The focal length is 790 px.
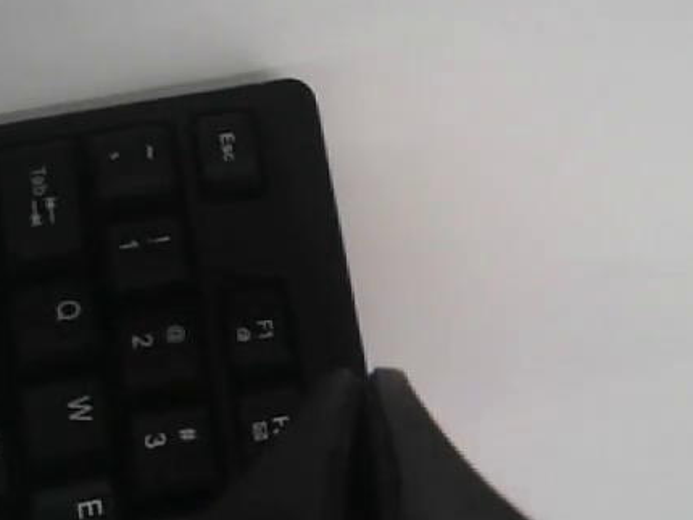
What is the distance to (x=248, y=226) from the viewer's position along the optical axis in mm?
162

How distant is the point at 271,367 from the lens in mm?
155

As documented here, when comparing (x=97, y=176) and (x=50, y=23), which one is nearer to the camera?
(x=97, y=176)

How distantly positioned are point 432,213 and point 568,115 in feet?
0.13

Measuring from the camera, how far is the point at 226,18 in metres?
0.19

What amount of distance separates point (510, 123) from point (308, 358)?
0.08 meters

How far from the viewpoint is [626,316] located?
7.07 inches

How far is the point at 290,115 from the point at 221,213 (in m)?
0.03

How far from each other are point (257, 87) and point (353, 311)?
5.2cm

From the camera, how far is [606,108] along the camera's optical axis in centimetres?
18.8

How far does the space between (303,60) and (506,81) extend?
0.160ft

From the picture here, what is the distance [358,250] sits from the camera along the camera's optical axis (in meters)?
0.18

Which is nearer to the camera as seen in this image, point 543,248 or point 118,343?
point 118,343

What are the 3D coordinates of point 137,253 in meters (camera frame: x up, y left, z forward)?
(0.001, 0.041, 0.158)

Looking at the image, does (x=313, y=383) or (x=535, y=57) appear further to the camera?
(x=535, y=57)

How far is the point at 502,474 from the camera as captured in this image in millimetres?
173

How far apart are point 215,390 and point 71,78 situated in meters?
0.08

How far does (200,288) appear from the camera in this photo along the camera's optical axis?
0.16 metres

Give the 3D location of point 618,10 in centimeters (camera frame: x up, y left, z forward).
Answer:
(6.1, -6.6, 19.3)

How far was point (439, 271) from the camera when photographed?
180 millimetres

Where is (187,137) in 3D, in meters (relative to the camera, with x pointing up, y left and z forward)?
(0.026, 0.033, 0.166)
